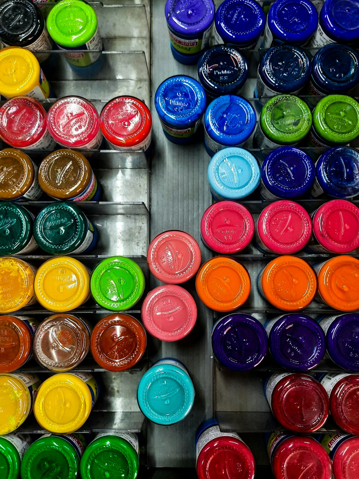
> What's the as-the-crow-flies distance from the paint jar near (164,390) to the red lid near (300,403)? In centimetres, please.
6.9 centimetres.
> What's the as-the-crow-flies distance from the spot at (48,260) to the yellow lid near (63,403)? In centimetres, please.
7.5 centimetres.
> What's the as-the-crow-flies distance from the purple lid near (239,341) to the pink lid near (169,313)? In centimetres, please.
3.9 centimetres.
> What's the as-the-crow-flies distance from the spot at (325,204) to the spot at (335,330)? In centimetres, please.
6.6 centimetres.
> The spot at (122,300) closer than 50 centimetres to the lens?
Yes.
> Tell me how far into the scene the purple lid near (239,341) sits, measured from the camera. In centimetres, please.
20.3 centimetres.
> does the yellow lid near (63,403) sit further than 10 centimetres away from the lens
Yes.
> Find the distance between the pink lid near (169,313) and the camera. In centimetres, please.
20.6 centimetres.
